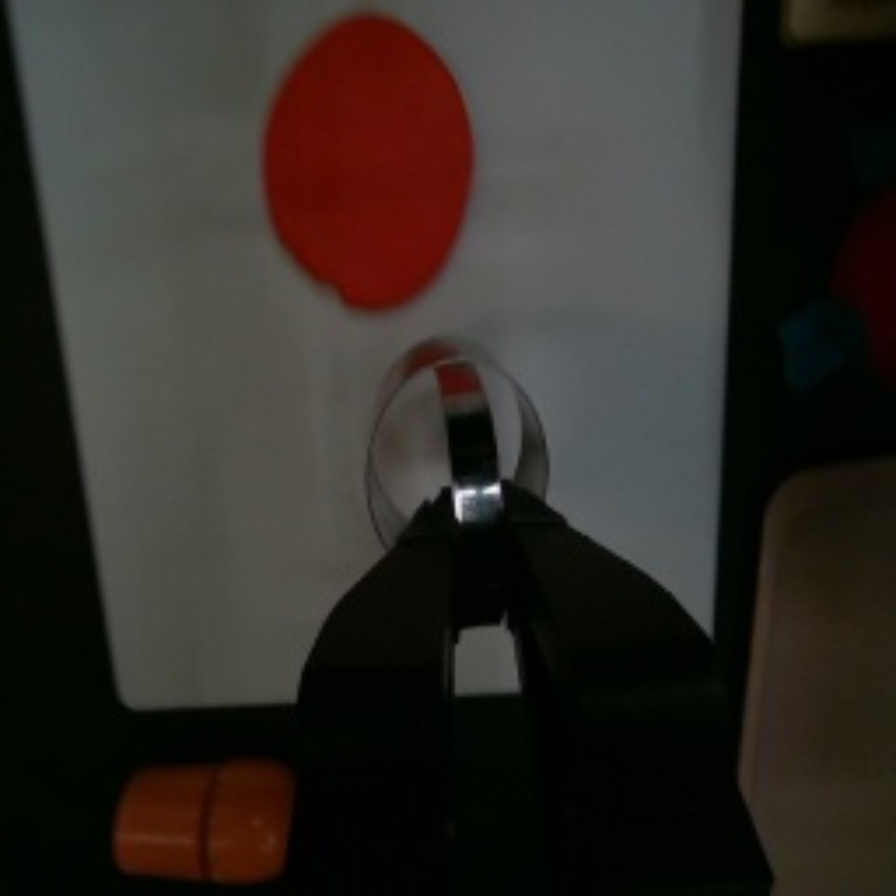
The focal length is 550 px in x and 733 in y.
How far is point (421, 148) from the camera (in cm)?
19.8
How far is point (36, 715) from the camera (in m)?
0.244
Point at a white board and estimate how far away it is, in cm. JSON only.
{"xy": [145, 421], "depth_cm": 21.9}
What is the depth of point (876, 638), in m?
0.235
